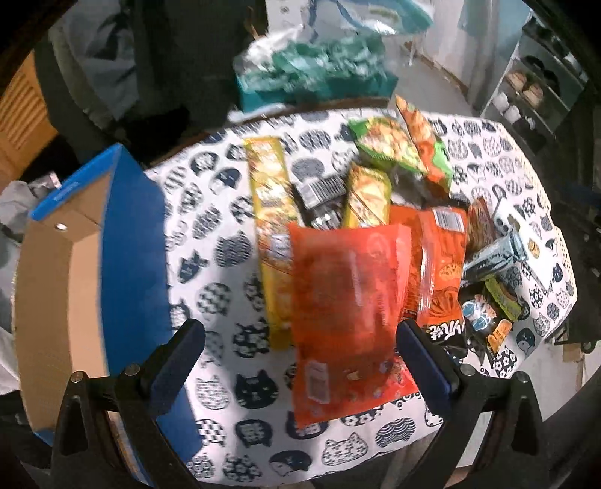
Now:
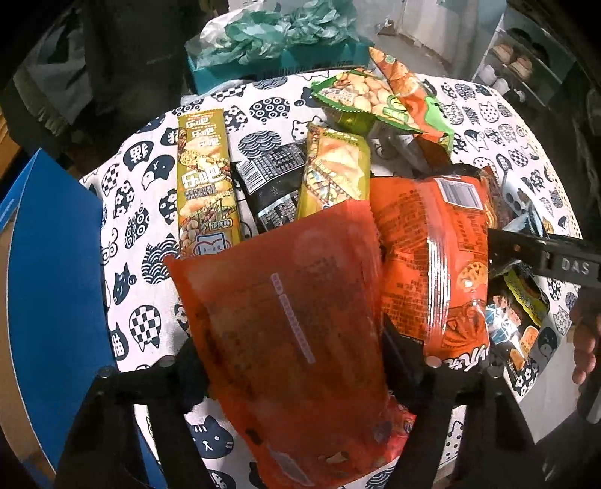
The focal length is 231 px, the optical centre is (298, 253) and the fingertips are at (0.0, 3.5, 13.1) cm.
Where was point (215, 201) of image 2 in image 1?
[282, 211]
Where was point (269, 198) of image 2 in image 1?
[321, 213]
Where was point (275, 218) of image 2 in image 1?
[324, 227]
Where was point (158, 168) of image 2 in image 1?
[227, 178]
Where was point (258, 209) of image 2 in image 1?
[312, 220]
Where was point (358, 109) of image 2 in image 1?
[385, 155]
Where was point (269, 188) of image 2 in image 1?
[322, 206]
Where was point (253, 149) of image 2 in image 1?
[302, 172]
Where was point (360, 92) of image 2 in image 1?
[387, 142]
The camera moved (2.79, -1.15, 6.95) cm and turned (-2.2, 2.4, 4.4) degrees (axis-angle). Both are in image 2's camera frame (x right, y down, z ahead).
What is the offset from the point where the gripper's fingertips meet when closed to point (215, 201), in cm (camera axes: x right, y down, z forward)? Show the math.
Match in image 1: (282, 211)
Lens distortion: too large to triangulate
Estimated depth ≈ 14.1 cm
Right of the camera ≈ -5.4 cm
Down from the camera ≈ -3.4 cm
From the fingertips = (right, down, depth) - fingertips = (-5.4, -3.4, 14.1) - (0.0, 3.5, 13.1) = (-5.4, -6.9, 1.0) cm
Between the fingers? no
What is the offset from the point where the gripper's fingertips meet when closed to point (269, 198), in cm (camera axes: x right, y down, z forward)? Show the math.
Match in image 1: (321, 213)
Lens distortion: small
Without the rotation = (321, 213) rotated by (2.2, -2.4, -4.4) degrees = (308, 203)
Parallax in x = 308 - 269 = 39 px
Pixels from centre = 308 - 298 = 10 px
Depth = (focal length * move right - pixels from centre * move ahead) / parallax = (231 * 2.79 - 10 * 6.95) / 39 = (644.49 - 69.5) / 39 = 574.99 / 39 = 14.7 cm
Right of the camera = (x - centre x) * depth / focal length = (269 - 298) * 14.7 / 231 = -1.8 cm
Down from the camera = (y - centre y) * depth / focal length = (198 - 253) * 14.7 / 231 = -3.5 cm
From the fingertips = (right, down, depth) - fingertips = (-1.8, -3.5, 14.7) - (0.0, 3.5, 13.1) = (-1.8, -7.0, 1.6) cm
Between the fingers? no
